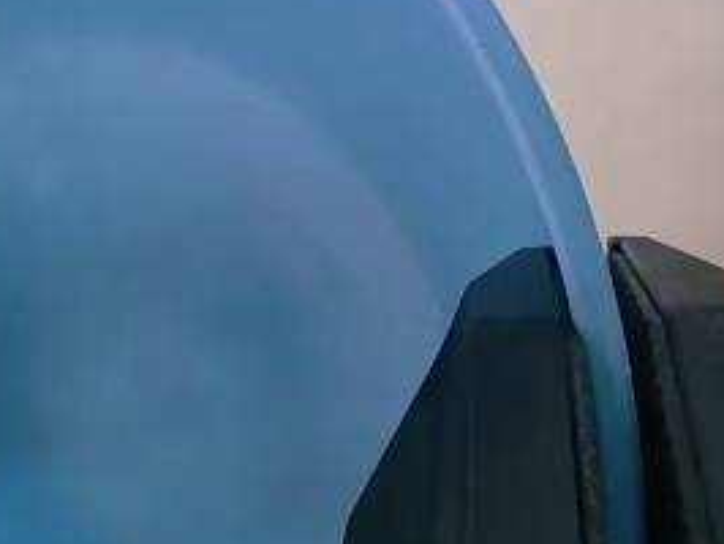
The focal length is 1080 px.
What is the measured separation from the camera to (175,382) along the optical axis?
0.451 feet

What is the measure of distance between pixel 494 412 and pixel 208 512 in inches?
2.99

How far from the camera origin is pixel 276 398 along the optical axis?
13.0 cm

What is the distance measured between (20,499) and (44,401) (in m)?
0.013

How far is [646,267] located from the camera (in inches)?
3.12

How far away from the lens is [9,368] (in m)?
0.147

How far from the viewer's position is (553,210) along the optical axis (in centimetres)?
7.6

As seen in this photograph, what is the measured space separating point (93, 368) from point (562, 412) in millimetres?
88

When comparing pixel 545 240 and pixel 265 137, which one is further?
pixel 265 137

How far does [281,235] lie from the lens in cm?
12.5

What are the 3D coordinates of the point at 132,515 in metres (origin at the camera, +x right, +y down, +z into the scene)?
(-0.029, 0.031, 0.143)

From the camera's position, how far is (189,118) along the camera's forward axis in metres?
0.126

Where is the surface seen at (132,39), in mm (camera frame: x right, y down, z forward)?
(-26, -27, 124)

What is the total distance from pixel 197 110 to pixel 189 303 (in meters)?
0.024

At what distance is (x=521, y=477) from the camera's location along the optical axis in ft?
0.215

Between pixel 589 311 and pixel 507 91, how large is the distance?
0.017 m

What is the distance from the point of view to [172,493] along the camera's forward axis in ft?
0.458

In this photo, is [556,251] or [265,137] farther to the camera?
[265,137]

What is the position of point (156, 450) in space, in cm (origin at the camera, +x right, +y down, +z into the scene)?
(-2.5, 2.2, 14.0)

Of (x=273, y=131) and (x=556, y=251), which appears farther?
(x=273, y=131)
